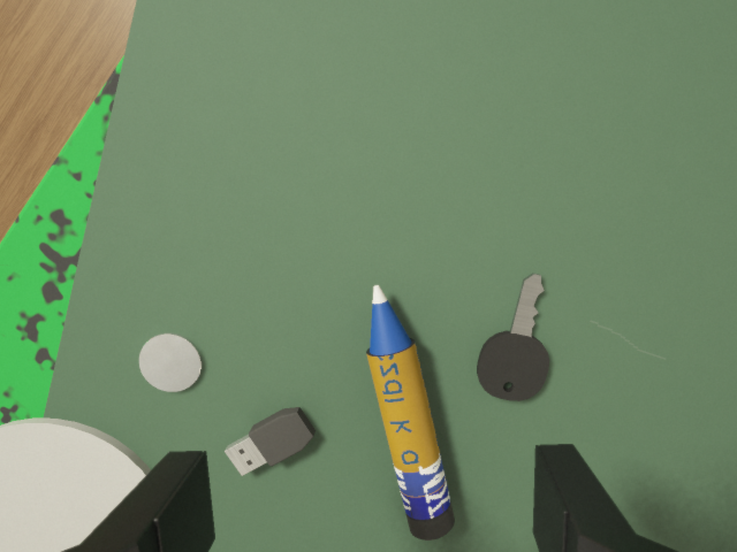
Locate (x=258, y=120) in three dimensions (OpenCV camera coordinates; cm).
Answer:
(-3.7, -5.3, 18.9)

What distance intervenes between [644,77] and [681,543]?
0.182 m

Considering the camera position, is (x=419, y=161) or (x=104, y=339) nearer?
(x=419, y=161)

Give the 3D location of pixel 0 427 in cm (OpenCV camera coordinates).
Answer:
(-13.6, 5.6, 21.6)

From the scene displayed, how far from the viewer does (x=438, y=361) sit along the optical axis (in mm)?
203

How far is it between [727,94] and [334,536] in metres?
0.218

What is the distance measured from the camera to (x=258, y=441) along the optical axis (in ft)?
0.677

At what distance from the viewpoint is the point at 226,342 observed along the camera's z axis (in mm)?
207

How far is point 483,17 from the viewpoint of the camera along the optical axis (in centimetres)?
17.8

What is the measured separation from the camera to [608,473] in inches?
8.21

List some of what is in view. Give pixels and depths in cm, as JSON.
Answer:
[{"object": "marker", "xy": [408, 423], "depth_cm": 19.0}, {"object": "plug", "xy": [272, 441], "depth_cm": 20.6}, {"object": "coin", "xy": [171, 362], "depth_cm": 20.8}, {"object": "key", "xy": [516, 352], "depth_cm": 19.7}, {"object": "coaster", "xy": [31, 488], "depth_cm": 22.0}]

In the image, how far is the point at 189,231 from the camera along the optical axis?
0.199 metres

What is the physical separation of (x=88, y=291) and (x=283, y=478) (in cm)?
10.0

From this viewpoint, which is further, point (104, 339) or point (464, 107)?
point (104, 339)

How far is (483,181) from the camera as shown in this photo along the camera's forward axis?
0.619 ft

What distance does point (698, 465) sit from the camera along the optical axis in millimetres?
206

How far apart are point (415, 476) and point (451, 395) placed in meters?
0.032
